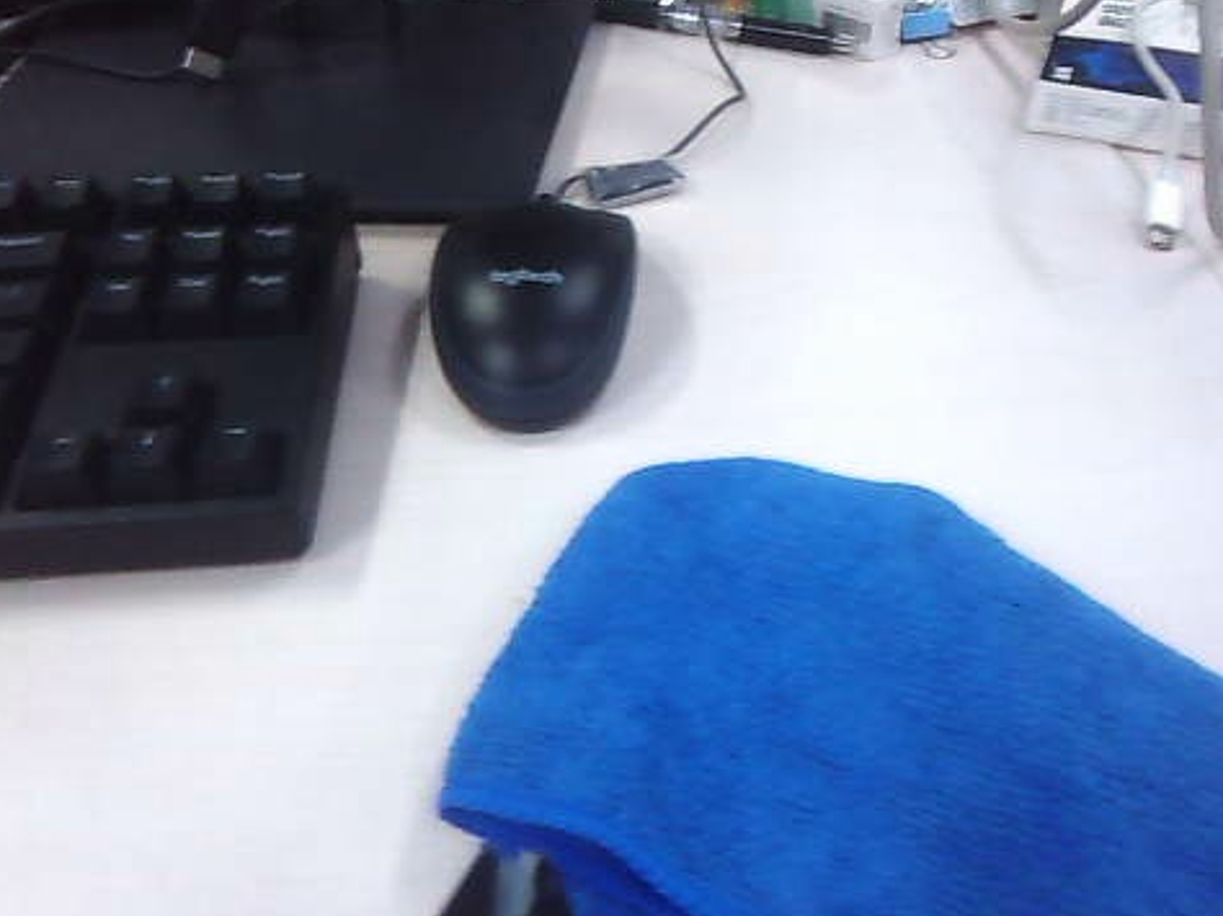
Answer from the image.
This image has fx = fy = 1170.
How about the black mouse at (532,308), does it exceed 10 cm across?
No.
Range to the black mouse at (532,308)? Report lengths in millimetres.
319
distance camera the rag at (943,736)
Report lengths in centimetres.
22
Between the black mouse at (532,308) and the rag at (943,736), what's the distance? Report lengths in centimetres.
16
